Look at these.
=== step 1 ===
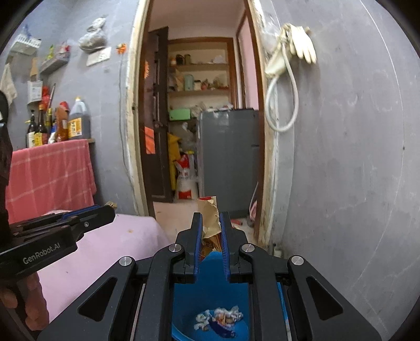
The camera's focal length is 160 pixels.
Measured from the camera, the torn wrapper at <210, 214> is 12.6 centimeters away.
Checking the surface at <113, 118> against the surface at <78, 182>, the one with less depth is the surface at <78, 182>.
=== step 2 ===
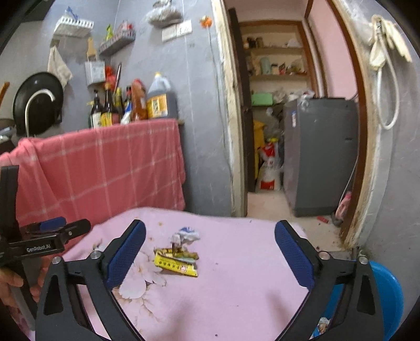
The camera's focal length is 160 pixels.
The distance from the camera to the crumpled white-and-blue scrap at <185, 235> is 27.8 centimeters.
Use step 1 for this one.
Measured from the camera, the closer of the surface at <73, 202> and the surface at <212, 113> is the surface at <73, 202>.
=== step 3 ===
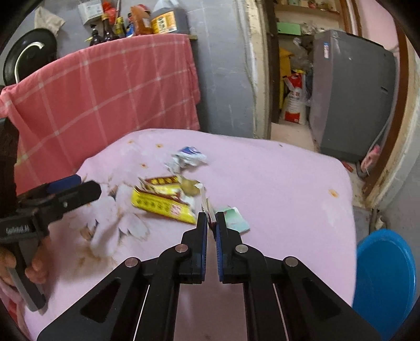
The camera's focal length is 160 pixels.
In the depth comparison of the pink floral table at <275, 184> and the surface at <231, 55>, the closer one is the pink floral table at <275, 184>.
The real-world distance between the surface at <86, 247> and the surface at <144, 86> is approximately 38.9 centimeters.
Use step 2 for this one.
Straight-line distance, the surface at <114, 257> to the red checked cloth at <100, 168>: 35.5 centimeters.
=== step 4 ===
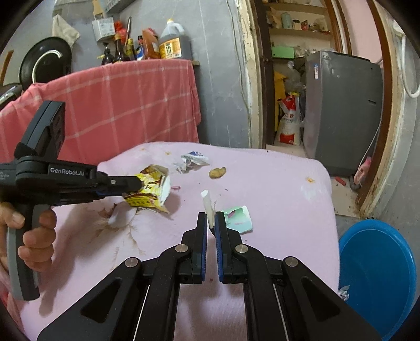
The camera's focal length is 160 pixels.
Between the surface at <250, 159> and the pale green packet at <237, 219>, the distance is 13.6 centimeters.
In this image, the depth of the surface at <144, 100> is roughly 40.3 centimeters.
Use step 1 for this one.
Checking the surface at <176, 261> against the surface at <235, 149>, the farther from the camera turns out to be the surface at <235, 149>.
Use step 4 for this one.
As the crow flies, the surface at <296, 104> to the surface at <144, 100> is 138.4 centimeters.
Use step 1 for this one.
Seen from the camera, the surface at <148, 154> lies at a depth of 152.7 centimeters.
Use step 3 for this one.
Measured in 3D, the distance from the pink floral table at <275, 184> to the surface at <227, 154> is 8.4 centimeters.
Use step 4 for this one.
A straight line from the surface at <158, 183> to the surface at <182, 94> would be 47.8 centimeters long.
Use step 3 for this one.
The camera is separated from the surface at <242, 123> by 65.5 centimeters.
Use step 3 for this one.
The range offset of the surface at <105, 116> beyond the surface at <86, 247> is 16.8 centimeters.
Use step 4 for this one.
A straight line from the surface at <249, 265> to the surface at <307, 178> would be 18.5 centimeters long.
